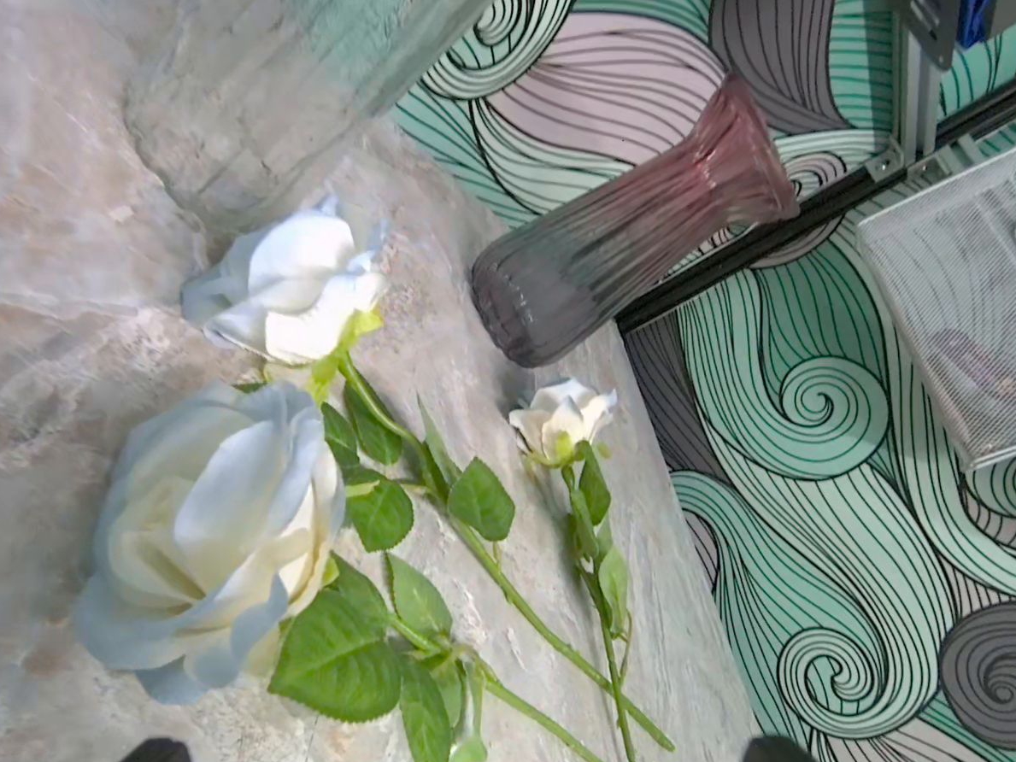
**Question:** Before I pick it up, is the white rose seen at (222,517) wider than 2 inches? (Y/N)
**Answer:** Y

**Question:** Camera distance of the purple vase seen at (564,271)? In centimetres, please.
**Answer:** I'd estimate 42.0 centimetres.

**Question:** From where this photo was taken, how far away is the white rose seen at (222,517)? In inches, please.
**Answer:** It's roughly 5.8 inches from the lens.

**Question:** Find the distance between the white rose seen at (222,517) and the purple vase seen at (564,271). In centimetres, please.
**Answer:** Somewhere around 33.3 centimetres.

